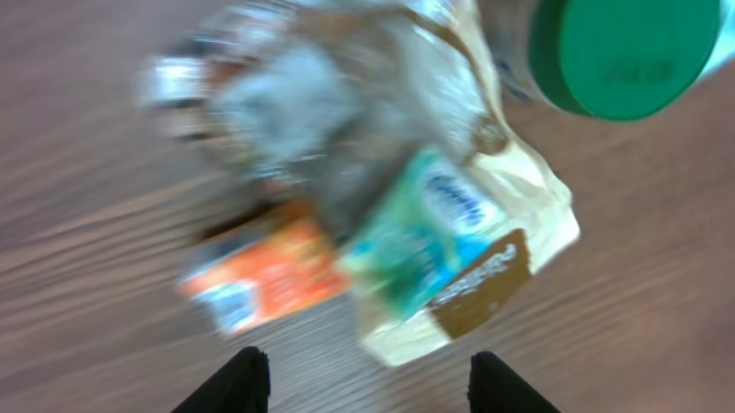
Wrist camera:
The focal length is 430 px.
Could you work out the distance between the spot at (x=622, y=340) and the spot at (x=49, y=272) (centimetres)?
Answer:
38.9
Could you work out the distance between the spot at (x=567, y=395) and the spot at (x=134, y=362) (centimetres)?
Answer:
31.8
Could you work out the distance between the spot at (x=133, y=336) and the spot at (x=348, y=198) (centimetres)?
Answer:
15.8
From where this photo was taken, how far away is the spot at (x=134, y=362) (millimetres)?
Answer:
259
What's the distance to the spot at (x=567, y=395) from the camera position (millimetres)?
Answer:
334
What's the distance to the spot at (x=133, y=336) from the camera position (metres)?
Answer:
0.253
